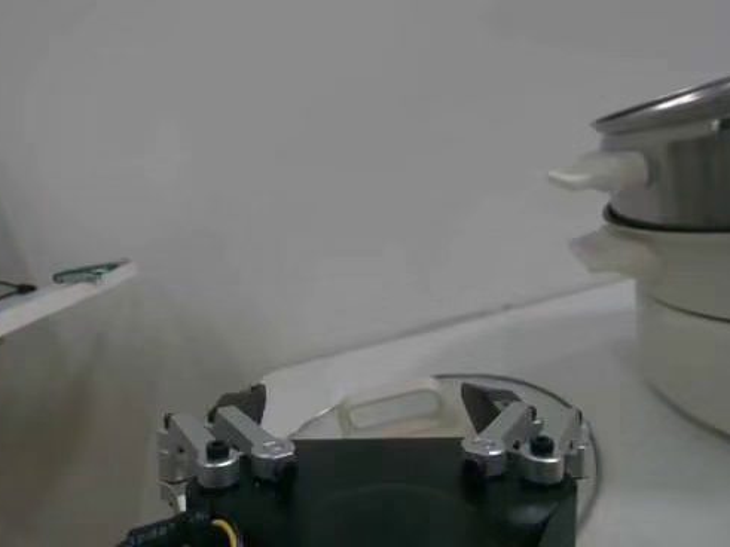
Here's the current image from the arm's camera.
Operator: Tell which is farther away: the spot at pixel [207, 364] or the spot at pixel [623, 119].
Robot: the spot at pixel [207, 364]
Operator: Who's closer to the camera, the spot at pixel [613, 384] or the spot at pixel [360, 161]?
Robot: the spot at pixel [613, 384]
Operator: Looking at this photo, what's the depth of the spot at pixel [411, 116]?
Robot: about 24.9 inches
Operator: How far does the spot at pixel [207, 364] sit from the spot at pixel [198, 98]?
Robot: about 15.0 inches
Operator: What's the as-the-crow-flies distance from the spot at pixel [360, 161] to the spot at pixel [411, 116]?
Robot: about 3.4 inches
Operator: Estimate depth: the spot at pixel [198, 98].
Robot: about 25.3 inches
